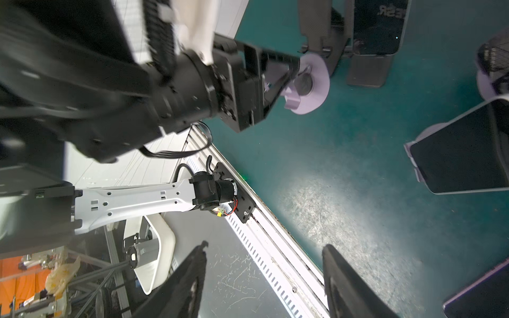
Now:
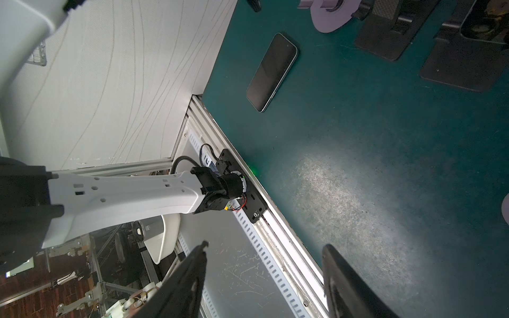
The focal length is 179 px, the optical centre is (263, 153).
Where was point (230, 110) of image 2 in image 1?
[223, 130]
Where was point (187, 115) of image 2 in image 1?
[187, 142]
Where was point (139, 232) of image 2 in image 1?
[133, 258]
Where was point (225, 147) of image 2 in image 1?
[219, 161]
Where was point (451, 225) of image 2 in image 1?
[385, 180]
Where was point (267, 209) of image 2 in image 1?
[256, 207]
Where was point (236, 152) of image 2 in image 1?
[229, 164]
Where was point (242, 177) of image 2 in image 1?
[233, 182]
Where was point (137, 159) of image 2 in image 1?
[139, 183]
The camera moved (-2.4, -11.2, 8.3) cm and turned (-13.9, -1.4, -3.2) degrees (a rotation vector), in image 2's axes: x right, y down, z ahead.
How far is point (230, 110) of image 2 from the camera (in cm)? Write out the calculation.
Same point in image 1: (223, 130)
Lens distortion: small
Corrected for the turn = (223, 130) rotated by (13.9, 1.4, 3.2) degrees = (228, 81)
Parallax in y = 81 − 110 = -29 px
Pixels from centre = 81 − 153 = -72 px
Depth = (focal length × move down − pixels from centre × move ahead) ÷ parallax = (179 × (-11.2) − (-72) × 8.3) ÷ (-29) = (-2004.8 − (-597.6)) ÷ (-29) = -1407.2 ÷ (-29) = 48.5 cm
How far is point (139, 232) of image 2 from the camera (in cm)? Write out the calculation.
Same point in image 1: (133, 258)
Lens distortion: small, but non-square pixels can throw off triangulation
Estimated depth ≈ 68.8 cm
